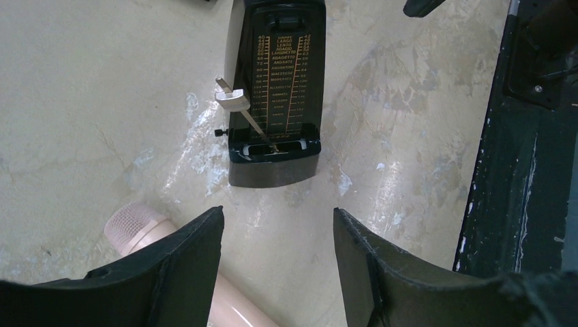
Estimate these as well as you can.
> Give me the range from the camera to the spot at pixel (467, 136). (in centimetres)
35 cm
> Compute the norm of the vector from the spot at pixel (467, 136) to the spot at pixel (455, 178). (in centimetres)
6 cm
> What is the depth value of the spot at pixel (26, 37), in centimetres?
32 cm
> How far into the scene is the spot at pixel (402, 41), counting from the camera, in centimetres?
38 cm
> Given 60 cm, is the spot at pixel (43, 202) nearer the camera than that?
Yes
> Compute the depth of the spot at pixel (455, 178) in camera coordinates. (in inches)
13 in
